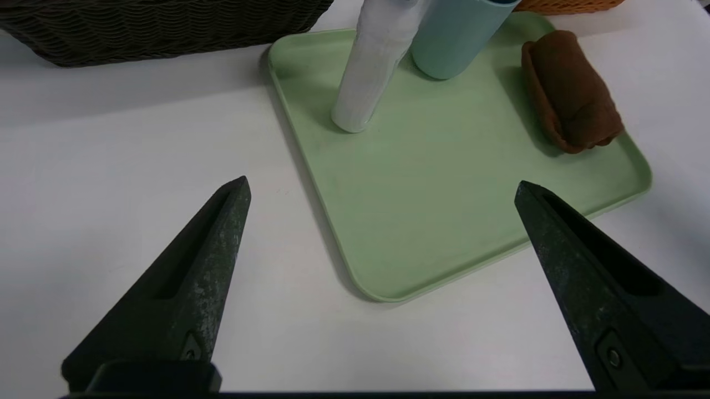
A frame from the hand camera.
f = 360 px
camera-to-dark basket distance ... 10.1 inches
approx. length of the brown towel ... 5.1 inches
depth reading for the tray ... 13.1 inches
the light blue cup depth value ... 12.3 inches
